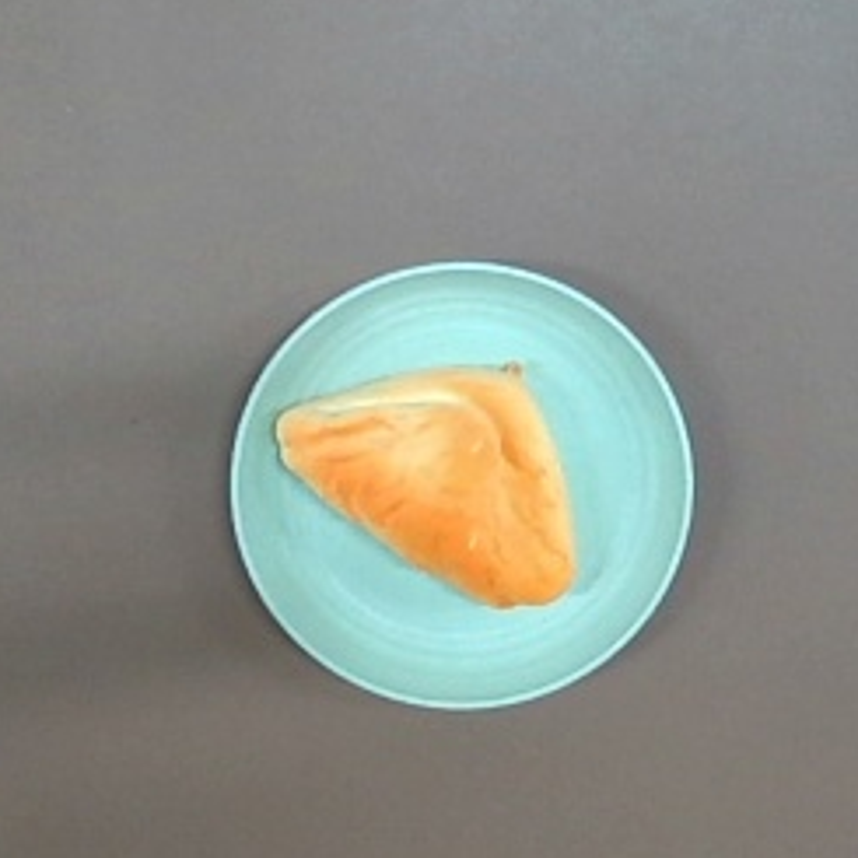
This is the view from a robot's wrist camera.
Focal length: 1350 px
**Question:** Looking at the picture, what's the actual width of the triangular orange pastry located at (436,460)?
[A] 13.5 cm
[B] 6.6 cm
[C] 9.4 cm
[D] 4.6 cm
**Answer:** C

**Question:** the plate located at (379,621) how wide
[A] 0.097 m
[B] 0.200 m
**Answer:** B

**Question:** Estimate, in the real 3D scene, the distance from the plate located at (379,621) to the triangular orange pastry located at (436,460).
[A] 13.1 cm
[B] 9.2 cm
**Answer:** B

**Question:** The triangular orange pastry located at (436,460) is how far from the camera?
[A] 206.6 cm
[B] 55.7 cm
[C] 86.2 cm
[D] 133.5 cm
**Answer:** B

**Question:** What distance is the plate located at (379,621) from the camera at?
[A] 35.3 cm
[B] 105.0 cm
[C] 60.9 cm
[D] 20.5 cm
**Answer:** C

